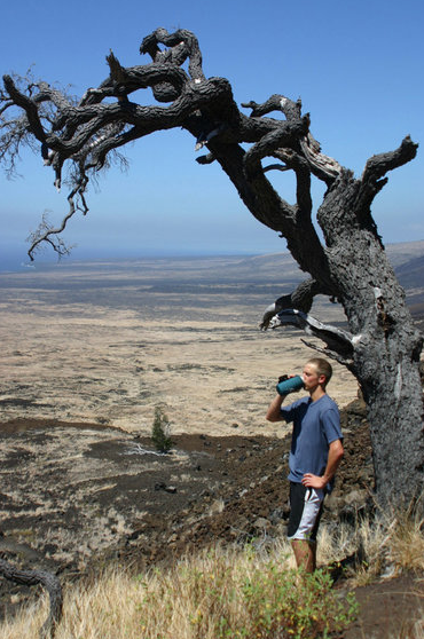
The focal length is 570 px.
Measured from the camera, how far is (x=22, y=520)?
356 inches

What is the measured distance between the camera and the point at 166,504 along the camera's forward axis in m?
9.79

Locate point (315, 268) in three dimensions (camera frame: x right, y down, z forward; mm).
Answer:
(952, -468, 5258)

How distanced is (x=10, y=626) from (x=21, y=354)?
28.9m

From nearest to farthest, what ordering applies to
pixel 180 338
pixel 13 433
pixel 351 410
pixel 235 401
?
pixel 351 410
pixel 13 433
pixel 235 401
pixel 180 338

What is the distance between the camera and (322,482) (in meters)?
3.76

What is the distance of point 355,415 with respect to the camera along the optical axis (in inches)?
391

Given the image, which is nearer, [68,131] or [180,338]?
[68,131]

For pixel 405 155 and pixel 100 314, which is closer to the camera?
pixel 405 155

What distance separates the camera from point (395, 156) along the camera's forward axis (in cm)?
467

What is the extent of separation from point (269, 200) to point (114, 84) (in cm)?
182

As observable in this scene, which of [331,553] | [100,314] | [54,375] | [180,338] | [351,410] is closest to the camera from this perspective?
[331,553]

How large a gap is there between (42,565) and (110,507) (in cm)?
200

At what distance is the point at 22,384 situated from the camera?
883 inches

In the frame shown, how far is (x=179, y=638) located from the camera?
9.89 ft

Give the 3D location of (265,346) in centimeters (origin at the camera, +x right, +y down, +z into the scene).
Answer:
(341, 172, 3665)

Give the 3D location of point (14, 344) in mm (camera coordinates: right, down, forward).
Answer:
(-12623, 1574, 36494)

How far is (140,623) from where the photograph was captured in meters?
3.25

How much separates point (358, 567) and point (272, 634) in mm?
1132

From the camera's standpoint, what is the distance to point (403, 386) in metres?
4.55

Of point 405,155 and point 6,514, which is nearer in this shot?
point 405,155

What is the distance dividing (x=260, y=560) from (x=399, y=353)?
2.03 meters

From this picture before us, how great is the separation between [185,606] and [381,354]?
2.42 m
